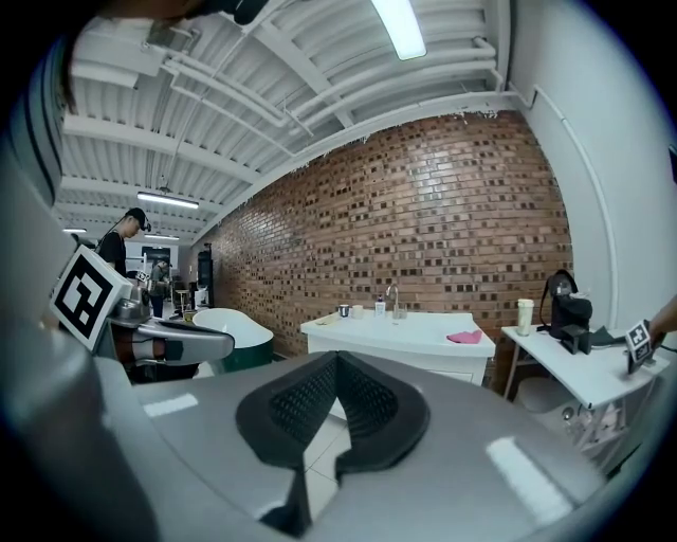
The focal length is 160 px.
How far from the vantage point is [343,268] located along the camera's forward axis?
1401 mm

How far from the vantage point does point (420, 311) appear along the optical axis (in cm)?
106.4

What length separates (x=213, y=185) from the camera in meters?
2.411

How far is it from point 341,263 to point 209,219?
468.3 centimetres

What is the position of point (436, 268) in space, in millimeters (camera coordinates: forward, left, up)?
(1018, -673, 22)

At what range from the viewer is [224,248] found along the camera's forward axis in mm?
2813

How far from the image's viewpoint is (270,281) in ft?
6.366

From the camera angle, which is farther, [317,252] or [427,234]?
[317,252]

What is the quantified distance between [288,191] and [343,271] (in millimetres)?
1288

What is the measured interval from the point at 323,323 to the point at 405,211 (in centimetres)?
102.6

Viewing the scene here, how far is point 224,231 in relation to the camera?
2.862 metres

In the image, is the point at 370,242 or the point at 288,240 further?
the point at 288,240

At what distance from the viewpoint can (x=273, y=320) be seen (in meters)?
1.903

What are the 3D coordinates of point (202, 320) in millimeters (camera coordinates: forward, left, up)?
(1634, 1761, -626)

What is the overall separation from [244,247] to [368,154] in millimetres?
2195

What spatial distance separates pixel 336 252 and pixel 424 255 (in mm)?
738

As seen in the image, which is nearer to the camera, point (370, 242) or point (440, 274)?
point (440, 274)

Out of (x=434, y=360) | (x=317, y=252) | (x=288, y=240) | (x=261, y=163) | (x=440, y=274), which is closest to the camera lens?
(x=434, y=360)

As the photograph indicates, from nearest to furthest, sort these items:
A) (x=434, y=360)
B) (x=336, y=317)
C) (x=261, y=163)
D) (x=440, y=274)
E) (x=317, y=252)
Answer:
(x=434, y=360), (x=440, y=274), (x=336, y=317), (x=317, y=252), (x=261, y=163)

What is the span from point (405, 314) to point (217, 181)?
3.611 m

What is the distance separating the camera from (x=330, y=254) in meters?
1.470

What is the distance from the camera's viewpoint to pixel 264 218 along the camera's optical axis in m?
2.060

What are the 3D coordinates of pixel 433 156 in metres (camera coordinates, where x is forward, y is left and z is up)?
(1.005, -0.743, 0.920)
